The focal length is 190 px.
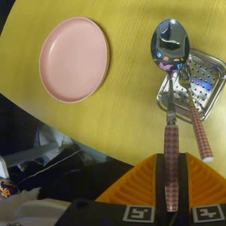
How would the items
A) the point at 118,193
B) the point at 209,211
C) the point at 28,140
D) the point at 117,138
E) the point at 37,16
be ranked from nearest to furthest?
the point at 209,211 < the point at 118,193 < the point at 117,138 < the point at 37,16 < the point at 28,140

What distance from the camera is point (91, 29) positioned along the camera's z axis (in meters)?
0.384

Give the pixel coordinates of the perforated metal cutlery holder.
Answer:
(203, 69)

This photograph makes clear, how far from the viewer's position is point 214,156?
12.08 inches

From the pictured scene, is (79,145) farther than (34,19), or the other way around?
(79,145)

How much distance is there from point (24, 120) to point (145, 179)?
1.809m

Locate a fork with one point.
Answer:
(194, 116)

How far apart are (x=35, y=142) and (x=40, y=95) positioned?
5.073 feet

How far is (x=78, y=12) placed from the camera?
1.345 ft

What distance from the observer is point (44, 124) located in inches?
67.75

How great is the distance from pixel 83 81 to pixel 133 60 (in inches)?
5.07

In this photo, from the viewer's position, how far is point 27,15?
0.510 m

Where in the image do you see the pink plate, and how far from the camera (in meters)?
[74, 59], 0.422 meters

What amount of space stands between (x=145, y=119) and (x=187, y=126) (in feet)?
0.281

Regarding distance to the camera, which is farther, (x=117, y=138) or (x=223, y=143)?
(x=117, y=138)

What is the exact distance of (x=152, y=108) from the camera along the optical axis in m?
0.359

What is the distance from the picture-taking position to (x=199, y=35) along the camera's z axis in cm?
28.9

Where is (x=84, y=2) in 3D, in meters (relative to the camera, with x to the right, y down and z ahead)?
(-0.098, -0.312, 0.400)

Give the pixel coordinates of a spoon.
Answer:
(169, 43)

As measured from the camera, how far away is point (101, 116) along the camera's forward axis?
1.367 feet

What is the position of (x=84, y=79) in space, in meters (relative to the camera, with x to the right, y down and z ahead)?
(-0.067, -0.083, 0.416)
